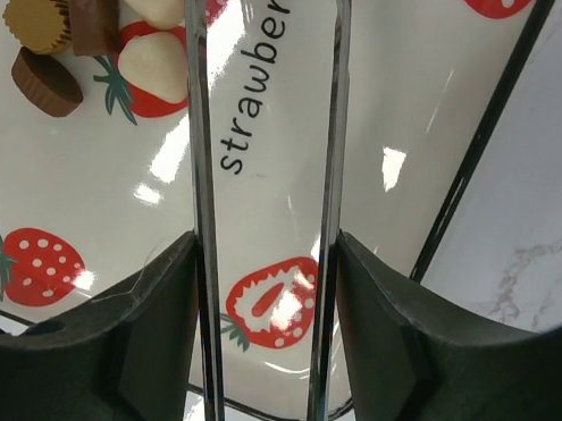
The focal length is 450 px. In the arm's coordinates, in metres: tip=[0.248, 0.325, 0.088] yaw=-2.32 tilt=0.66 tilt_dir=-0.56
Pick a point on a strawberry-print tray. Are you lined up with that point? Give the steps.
Strawberry-print tray: pixel (41, 209)
Where the gripper would land if it went straight down: (290, 192)
Error right in the image ≈ -0.138 m
Error up in the image ≈ -0.013 m
Image right, in the arm's axes = (cos(yaw), sin(yaw)) = (cos(-2.32), sin(-2.32)) = (-0.681, -0.732)
Image up, in the arm's axes = (-sin(yaw), cos(yaw)) = (0.732, -0.681)
Move = error right × image right + error up × image up = -0.138 × (-0.681, -0.732) + (-0.013) × (0.732, -0.681) = (0.084, 0.110) m
New position = tip + move = (0.248, 0.325) + (0.084, 0.110) = (0.332, 0.435) m
Distance to move = √(0.084² + 0.110²) = 0.138 m
Lined up (within 0.02 m)? 0.138 ≥ 0.02, so no
